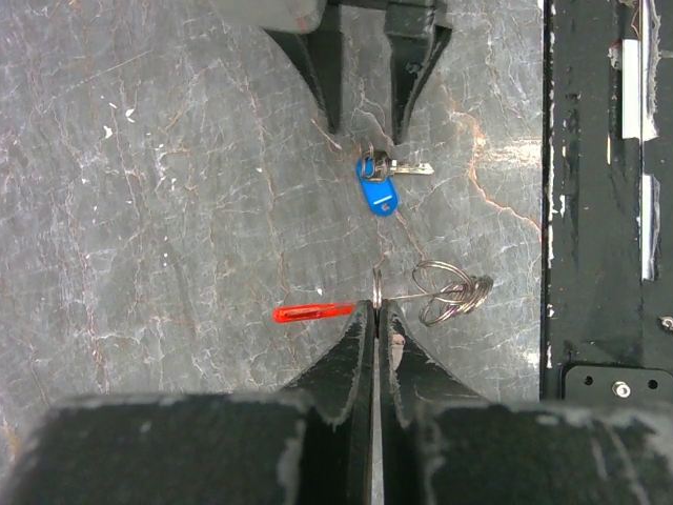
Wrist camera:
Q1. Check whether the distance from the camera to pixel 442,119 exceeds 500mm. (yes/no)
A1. No.

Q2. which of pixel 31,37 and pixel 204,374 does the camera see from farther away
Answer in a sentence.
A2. Pixel 31,37 is deeper.

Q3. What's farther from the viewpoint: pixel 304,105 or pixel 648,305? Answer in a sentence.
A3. Pixel 304,105 is more distant.

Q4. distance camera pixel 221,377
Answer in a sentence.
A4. The camera is 363mm from pixel 221,377.

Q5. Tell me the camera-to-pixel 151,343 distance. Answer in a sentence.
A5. The camera is 380mm from pixel 151,343.

